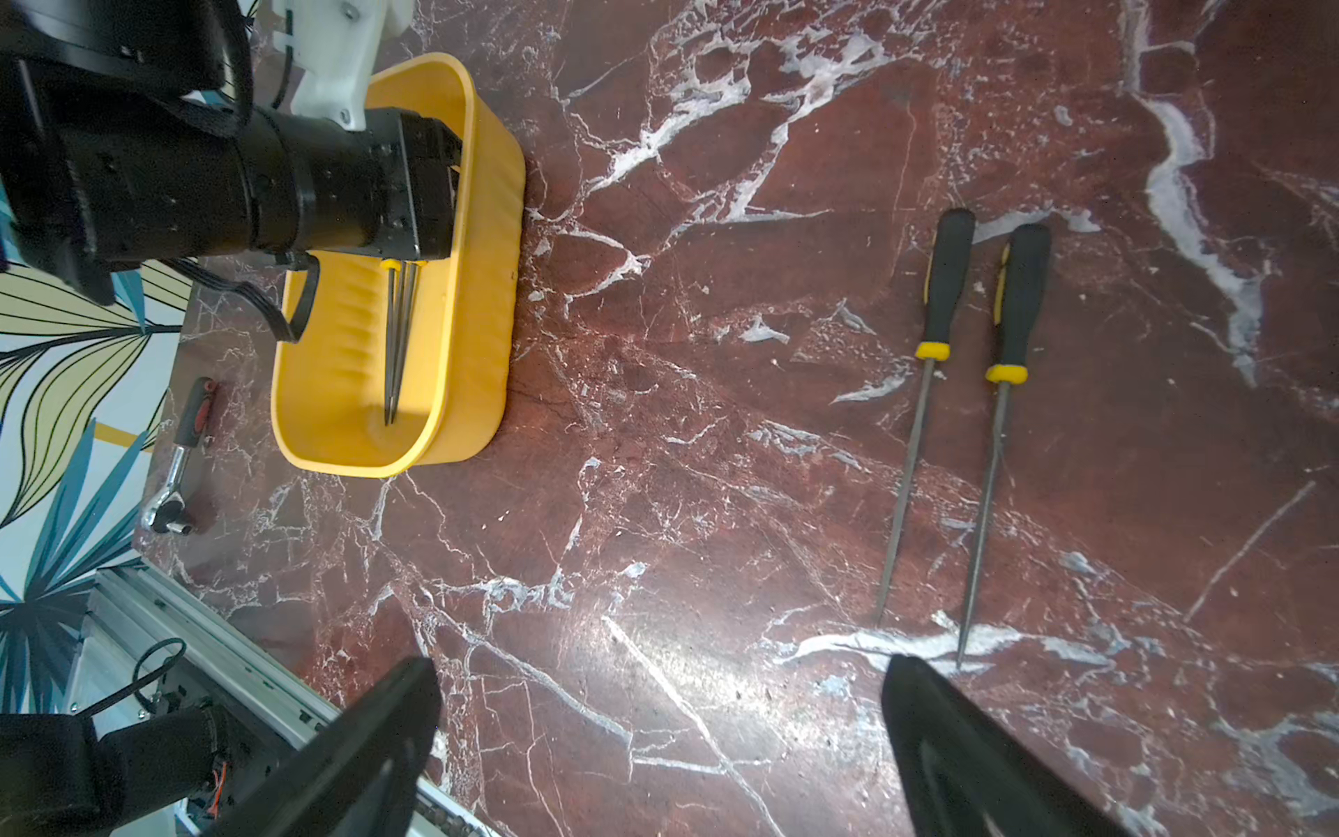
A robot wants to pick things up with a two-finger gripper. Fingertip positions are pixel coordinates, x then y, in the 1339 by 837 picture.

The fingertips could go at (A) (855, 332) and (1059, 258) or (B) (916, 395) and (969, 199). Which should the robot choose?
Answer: B

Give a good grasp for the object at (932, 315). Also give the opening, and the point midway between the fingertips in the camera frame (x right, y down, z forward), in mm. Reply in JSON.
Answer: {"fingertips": [[937, 392], [941, 206]], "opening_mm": 82, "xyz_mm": [129, -49, 216]}

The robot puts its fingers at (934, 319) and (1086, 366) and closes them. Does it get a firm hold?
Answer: No

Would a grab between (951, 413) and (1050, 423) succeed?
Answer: Yes

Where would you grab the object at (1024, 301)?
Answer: [[958, 439], [1031, 452]]

